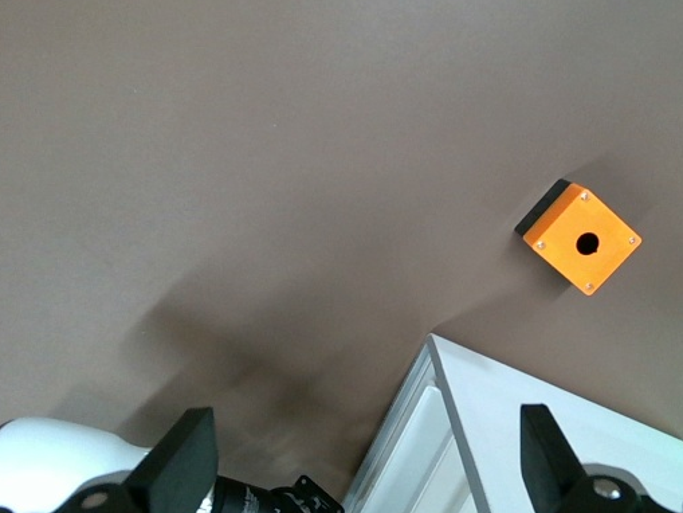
### What advance is still needed to bring the fingertips level with the orange box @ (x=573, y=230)?
[A] 521 mm
[B] 181 mm
[C] 107 mm
[D] 307 mm
D

### Along the gripper frame's vertical axis, how far is the orange box from where the gripper points?
[A] 21 mm down
[B] 21 mm up
B

### To grab the orange box, do I steer left or right?
[A] left
[B] right
B

